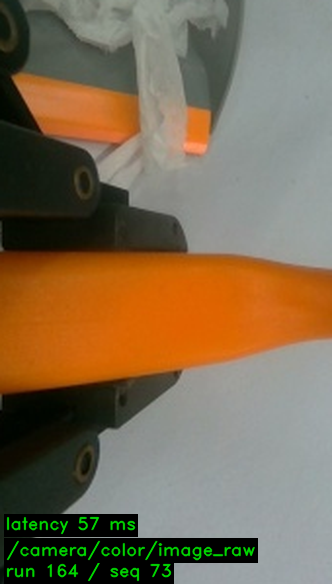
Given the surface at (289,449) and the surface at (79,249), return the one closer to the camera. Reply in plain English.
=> Closer: the surface at (79,249)
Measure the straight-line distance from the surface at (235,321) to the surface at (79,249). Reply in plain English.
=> Just about 0.03 m.
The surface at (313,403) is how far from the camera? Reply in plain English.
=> The camera is 0.20 m from the surface at (313,403).
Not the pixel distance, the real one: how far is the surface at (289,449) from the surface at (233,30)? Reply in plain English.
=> Estimated: 0.19 m.
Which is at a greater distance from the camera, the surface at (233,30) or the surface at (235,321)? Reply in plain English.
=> My answer is the surface at (233,30).
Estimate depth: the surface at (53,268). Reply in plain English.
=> About 0.07 m from the camera.
